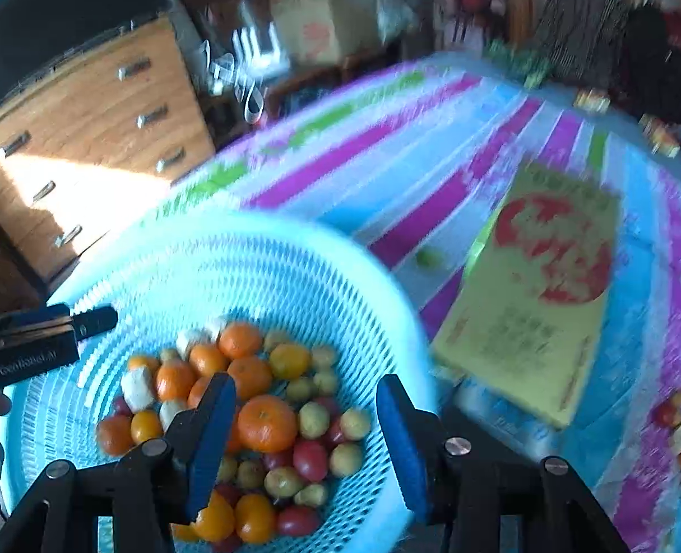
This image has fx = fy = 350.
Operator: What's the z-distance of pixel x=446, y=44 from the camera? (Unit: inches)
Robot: Around 117.5 in
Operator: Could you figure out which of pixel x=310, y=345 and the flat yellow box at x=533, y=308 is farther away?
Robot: Pixel x=310, y=345
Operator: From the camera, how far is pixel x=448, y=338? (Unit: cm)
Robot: Around 23.1 cm
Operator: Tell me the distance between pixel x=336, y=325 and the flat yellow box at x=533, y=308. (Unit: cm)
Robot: Around 16.3 cm
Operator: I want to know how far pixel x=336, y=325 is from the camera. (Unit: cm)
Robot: Around 29.2 cm
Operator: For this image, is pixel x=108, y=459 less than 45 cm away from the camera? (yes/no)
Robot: Yes
